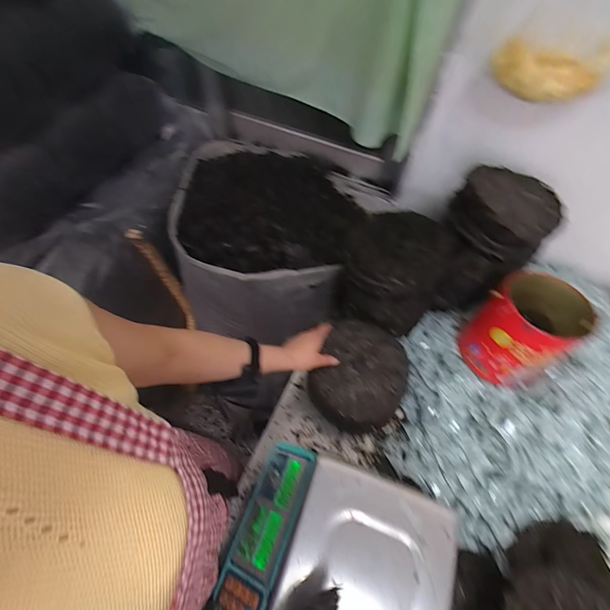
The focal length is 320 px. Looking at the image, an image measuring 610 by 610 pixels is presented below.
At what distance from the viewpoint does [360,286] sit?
2.192 feet

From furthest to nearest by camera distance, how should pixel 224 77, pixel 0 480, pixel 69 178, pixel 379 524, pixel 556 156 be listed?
pixel 224 77
pixel 69 178
pixel 556 156
pixel 379 524
pixel 0 480

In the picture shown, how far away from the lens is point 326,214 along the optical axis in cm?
85.4

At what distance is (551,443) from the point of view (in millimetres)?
604

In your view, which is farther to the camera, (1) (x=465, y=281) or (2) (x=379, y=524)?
(1) (x=465, y=281)

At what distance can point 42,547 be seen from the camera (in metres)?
0.17

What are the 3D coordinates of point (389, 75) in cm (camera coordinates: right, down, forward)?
(17.8, -48.2, 67.3)

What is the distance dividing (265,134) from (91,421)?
0.99m

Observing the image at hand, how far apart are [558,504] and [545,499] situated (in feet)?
0.07

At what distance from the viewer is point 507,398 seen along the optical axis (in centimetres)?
65.0

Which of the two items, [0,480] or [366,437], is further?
[366,437]

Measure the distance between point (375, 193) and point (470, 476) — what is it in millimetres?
751

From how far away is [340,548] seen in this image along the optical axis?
18.24 inches

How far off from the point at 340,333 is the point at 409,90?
523mm

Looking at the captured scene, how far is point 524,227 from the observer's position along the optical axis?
1.897 feet

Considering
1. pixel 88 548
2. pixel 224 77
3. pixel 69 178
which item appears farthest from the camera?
pixel 224 77

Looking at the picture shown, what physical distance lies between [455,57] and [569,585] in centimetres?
94.9

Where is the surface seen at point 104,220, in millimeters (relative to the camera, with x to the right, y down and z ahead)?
(-518, -220, 829)

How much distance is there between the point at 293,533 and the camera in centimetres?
47.0

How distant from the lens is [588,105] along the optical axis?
0.59 metres

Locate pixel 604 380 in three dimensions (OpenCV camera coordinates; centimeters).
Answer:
(61.3, 15.5, 65.6)

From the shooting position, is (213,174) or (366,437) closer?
(366,437)

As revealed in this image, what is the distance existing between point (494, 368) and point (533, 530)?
287mm
